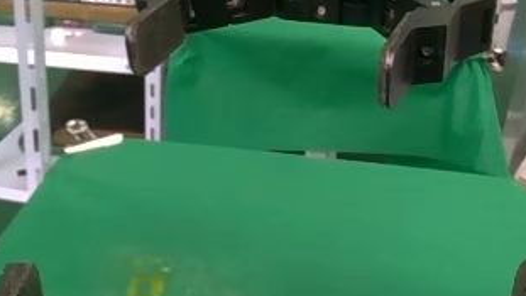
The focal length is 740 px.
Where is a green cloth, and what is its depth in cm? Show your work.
Position in the image: (268, 78)
Edge pixels: (168, 73), (494, 108)
Size in pixels = √((494 - 168)² + (108 - 73)²) = 328 px
Physical size ≈ 54.8 cm
Depth = focal length · physical size / size in pixels = 740 · 54.8 / 328 = 123.6 cm
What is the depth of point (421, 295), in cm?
64.8
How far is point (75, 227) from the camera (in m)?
0.706
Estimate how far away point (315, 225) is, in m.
0.726
